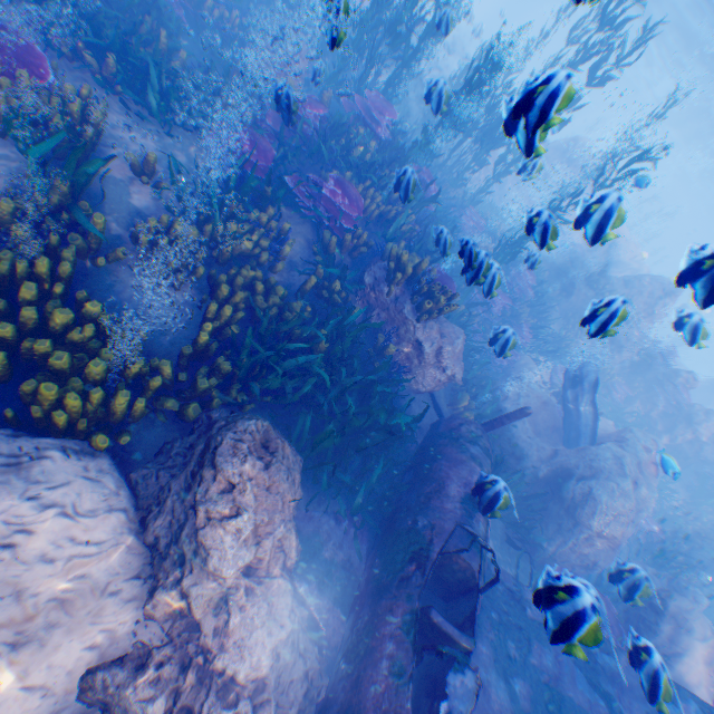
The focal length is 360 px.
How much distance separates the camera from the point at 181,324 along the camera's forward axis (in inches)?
202

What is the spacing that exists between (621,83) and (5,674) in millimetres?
72141

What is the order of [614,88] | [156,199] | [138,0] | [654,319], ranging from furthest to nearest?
[614,88] > [654,319] > [138,0] > [156,199]

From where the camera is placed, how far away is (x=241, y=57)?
543cm

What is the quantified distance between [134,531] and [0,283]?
2.74m

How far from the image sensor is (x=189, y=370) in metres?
4.87

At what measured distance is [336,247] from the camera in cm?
730

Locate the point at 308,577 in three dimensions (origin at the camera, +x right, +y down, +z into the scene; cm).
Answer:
(-61, 276, 446)

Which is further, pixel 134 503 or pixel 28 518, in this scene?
pixel 134 503

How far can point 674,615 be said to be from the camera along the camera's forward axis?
23.2 feet

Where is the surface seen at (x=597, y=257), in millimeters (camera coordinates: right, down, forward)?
(14984, -6223, 22250)

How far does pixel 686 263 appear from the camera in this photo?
3.55m

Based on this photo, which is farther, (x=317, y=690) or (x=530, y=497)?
(x=530, y=497)

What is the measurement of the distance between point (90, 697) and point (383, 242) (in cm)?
842

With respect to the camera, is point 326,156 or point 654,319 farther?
point 654,319

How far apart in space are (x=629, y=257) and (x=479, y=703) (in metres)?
27.3

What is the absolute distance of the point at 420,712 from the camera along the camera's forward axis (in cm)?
354

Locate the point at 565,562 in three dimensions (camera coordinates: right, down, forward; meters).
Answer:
(4.78, 4.73, 8.20)

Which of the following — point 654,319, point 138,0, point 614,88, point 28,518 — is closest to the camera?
point 28,518

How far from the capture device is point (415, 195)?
923cm

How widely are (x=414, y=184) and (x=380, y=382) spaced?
11.5 feet

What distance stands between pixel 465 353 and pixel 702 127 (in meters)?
41.3

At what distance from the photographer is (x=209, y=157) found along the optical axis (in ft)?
23.5
